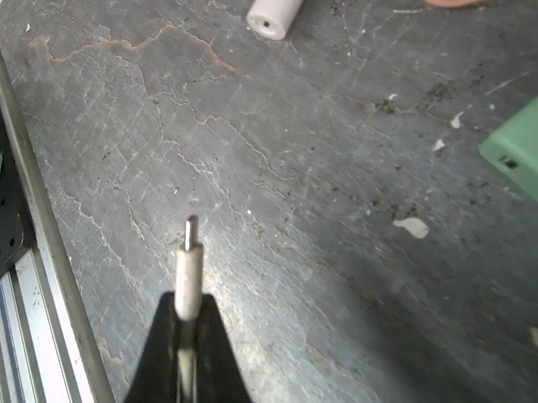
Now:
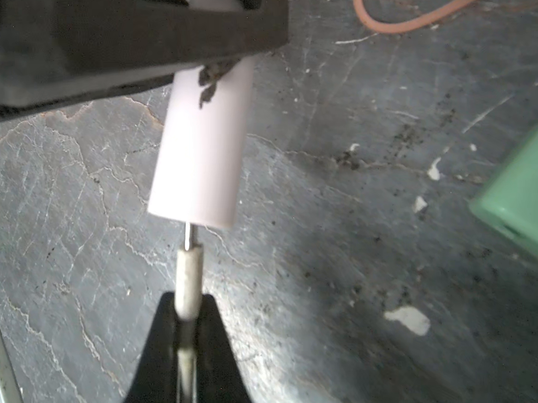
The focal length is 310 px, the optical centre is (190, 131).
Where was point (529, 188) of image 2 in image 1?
[530, 126]
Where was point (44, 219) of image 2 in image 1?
[102, 129]
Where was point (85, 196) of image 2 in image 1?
[143, 113]
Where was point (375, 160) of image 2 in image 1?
[409, 108]
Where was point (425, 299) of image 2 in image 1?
[428, 213]
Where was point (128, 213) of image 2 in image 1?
[182, 130]
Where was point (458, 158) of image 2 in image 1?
[478, 113]
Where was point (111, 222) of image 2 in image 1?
[166, 136]
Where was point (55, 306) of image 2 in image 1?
[106, 197]
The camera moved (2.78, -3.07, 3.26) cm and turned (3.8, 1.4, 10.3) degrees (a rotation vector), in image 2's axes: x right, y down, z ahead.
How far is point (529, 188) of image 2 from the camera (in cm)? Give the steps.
Match in image 1: (530, 126)
Lens distortion: small
With the camera's turn undone = (530, 126) rotated by (-3.8, -1.4, -10.3) degrees = (508, 88)
Disparity in y = 88 - 188 = -100 px
Pixels from centre = 88 - 131 = -43 px
Depth = (focal length * move down - pixels from centre * move ahead) / disparity = (310 * (-3.07) - (-43) * 3.26) / (-100) = (-951.7 - (-140.18)) / (-100) = -811.52 / (-100) = 8.1 cm
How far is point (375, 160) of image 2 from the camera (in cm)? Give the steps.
Match in image 1: (409, 108)
Lens distortion: small
With the camera's turn undone = (409, 108) rotated by (-3.8, -1.4, -10.3) degrees = (391, 92)
Disparity in y = 92 - 160 = -68 px
Pixels from centre = 92 - 131 = -39 px
Depth = (focal length * move down - pixels from centre * move ahead) / disparity = (310 * (-3.07) - (-39) * 3.26) / (-68) = (-951.7 - (-127.14)) / (-68) = -824.56 / (-68) = 12.1 cm
